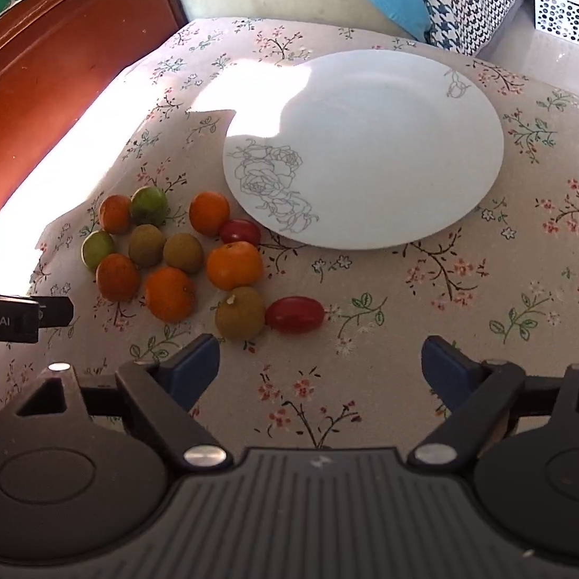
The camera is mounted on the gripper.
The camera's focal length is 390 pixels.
[INFO] the small round brown-green fruit seen at [241, 312] width across: 2.7cm
[INFO] real distance the white floral plate seen at [364, 148] to the small round brown-green fruit seen at [241, 312]: 14.8cm
[INFO] required jaw opening for the red tomato seen at [291, 314]: 2.0cm
[INFO] the red tomato seen at [291, 314] length estimate: 3.2cm
[INFO] the small round brown-green fruit seen at [241, 312] z distance from camera: 20.3cm
